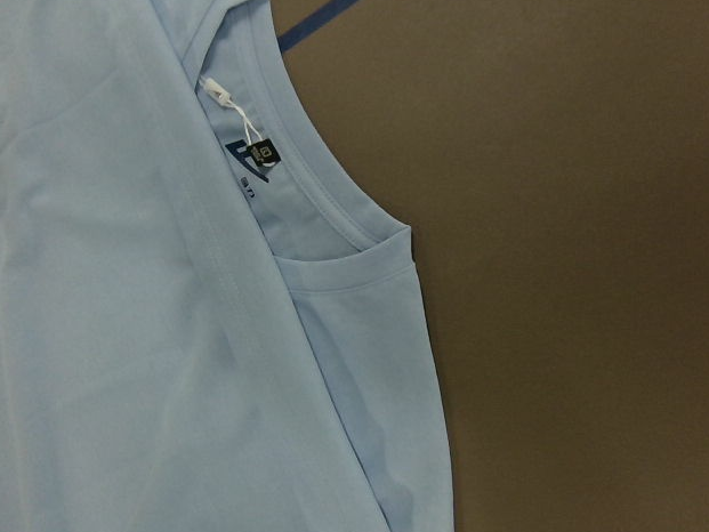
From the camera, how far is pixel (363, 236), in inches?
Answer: Approximately 11.1 in.
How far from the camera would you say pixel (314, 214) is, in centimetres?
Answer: That's 29.0 cm.
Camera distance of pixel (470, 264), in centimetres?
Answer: Looks like 26.5 cm.
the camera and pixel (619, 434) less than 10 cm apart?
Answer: no
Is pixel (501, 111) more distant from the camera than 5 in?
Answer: yes
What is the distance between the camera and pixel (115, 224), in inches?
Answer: Approximately 13.0 in.
